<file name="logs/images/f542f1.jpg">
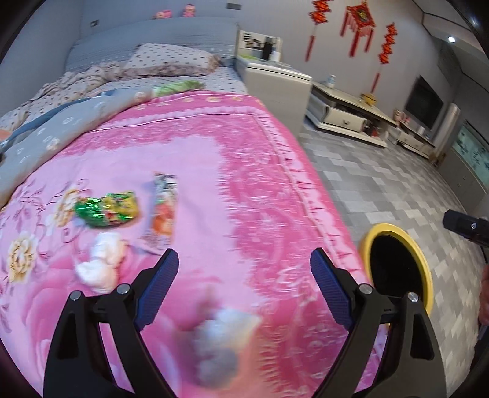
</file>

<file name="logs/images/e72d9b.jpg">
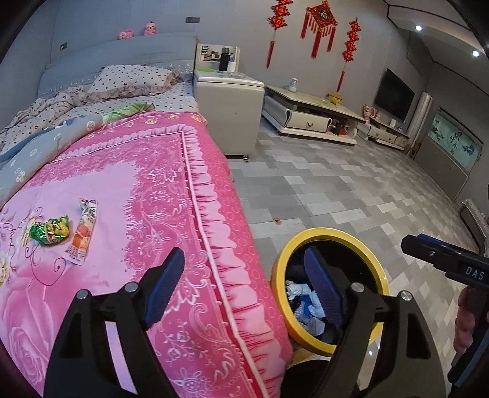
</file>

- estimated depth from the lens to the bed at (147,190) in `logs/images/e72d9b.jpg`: 0.32 m
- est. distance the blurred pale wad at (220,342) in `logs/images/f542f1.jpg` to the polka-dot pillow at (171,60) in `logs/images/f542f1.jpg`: 1.63 m
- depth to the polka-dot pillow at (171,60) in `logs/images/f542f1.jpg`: 1.09 m
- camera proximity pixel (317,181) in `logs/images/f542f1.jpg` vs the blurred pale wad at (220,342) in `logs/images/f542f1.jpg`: The blurred pale wad at (220,342) in `logs/images/f542f1.jpg`
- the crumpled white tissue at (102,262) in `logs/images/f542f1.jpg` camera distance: 0.15 m
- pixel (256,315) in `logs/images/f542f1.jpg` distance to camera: 0.16 m
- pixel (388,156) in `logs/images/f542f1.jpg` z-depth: 1.98 m
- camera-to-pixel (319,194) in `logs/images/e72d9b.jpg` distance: 1.27 m
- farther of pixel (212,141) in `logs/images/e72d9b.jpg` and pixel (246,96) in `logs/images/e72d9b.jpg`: Pixel (246,96) in `logs/images/e72d9b.jpg`
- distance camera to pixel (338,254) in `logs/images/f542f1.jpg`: 0.23 m
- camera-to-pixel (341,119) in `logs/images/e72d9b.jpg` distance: 2.15 m
